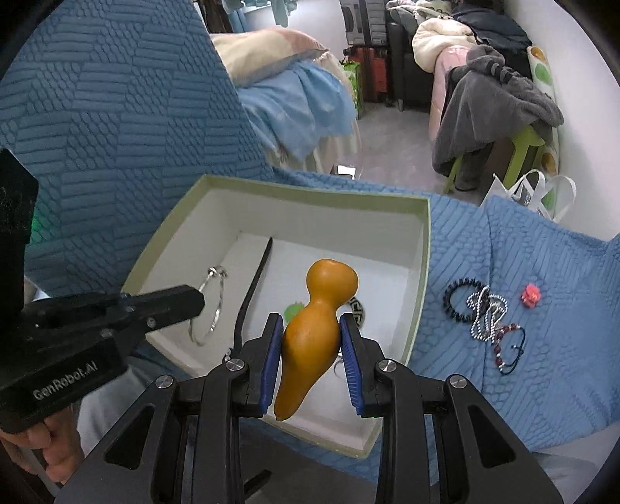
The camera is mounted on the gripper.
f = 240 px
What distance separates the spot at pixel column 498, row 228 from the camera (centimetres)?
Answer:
24.2 cm
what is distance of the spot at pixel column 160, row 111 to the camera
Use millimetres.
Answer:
188 mm
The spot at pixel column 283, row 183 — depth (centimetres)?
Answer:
37.2 cm
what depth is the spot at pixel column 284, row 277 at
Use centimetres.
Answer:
27.7 cm
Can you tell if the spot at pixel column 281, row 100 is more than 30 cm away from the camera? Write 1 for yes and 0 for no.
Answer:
1
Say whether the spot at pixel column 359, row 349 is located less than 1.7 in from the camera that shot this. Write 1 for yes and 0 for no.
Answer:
0
